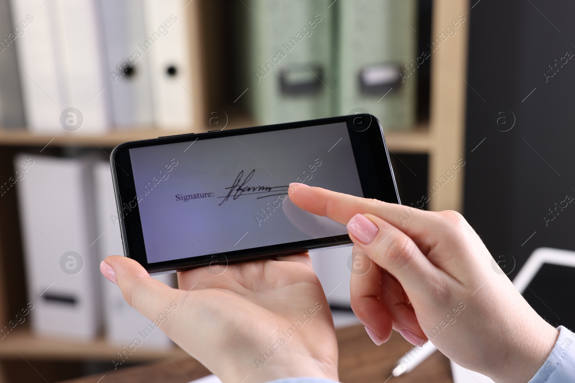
Distance to point 551,65 exceeds distance to the white pen at 413,358 by how much? Give it in cm. Round it.
13
Tell me the distance from the viewpoint to the smartphone. Give it in cm. Round it.
37
For the log: distance between the smartphone at 244,189 and the white pen at 413,358? Give it in cm. Round it.
17
What's the distance to point 35,99 from the camera position? Give it in cm. Round it.
51
Estimate depth: point 142,182. Give it in cm. Round it.
36
How far is it from point 307,233 over to point 551,65? Give it in cm. Round it.
32
What's the distance from my viewpoint to point 307,233? Give it in cm. Round it.
37
Length of the straight line joining point 35,99 and point 142,182? Give it in cm. Round it.
20
